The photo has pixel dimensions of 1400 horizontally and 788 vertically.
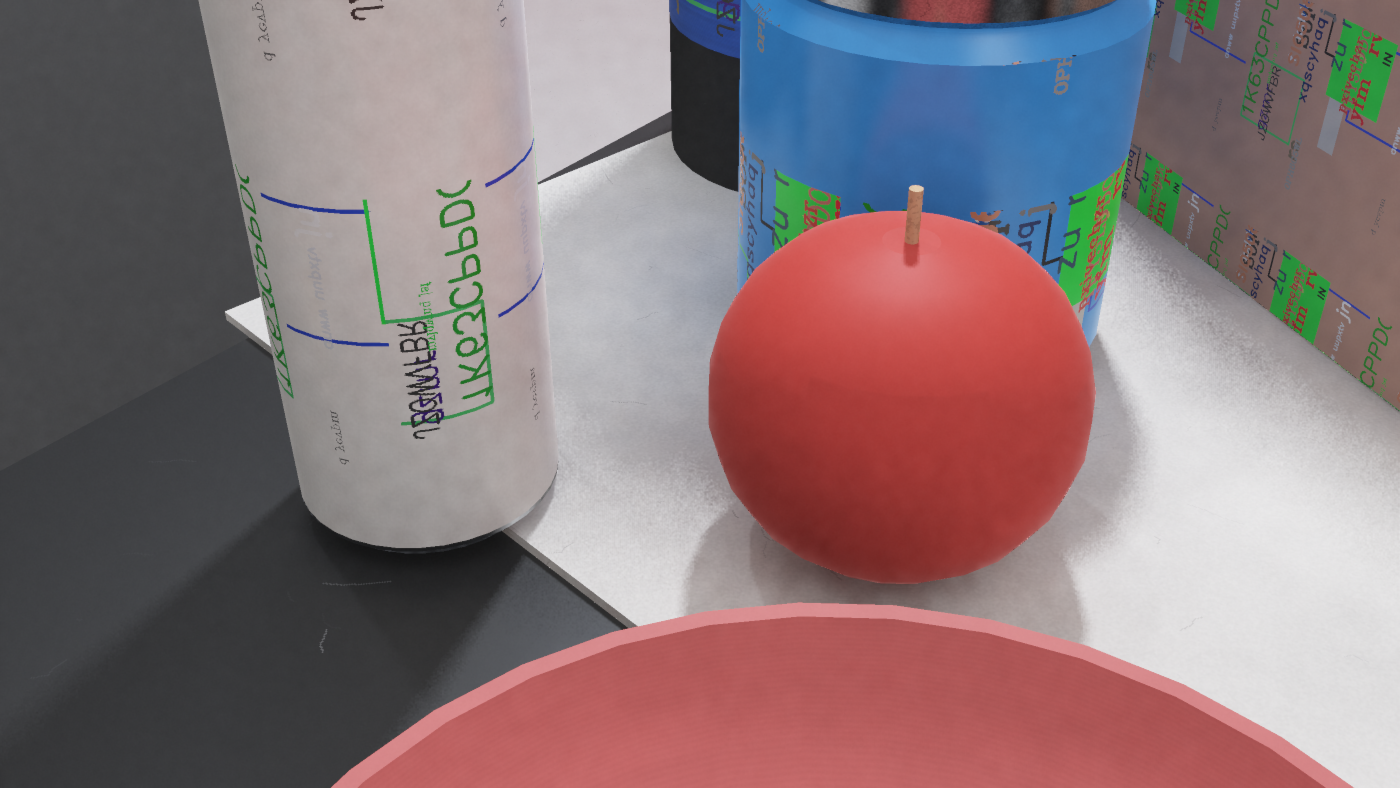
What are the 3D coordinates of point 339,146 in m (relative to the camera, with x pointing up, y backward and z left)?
(0.040, -0.231, 0.058)

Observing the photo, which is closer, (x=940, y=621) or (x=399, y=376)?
(x=940, y=621)

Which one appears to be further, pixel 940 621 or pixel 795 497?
pixel 795 497

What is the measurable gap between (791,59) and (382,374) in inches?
4.07

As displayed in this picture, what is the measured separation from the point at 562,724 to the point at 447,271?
0.082m

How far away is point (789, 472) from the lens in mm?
246

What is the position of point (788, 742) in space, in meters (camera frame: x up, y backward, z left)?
(-0.053, -0.218, -0.013)

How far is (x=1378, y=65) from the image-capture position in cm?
30.7

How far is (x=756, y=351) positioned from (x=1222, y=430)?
0.412 ft

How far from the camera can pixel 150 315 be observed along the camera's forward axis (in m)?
0.764

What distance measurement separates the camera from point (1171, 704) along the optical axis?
0.674ft

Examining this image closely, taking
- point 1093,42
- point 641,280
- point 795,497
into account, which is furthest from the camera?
point 641,280

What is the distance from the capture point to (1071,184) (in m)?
0.294

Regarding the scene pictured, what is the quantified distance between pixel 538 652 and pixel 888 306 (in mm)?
91

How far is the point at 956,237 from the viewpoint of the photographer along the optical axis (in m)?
0.255

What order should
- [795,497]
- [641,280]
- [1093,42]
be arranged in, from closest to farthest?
[795,497] < [1093,42] < [641,280]

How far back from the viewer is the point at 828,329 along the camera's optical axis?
0.794 ft

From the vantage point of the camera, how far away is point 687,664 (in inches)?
8.54

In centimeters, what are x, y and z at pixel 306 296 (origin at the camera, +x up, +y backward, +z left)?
(1.7, -25.0, 6.8)

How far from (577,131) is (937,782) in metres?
2.242

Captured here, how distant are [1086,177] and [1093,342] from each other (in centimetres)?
6.2

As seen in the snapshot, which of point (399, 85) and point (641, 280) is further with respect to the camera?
point (641, 280)

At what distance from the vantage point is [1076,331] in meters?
0.255
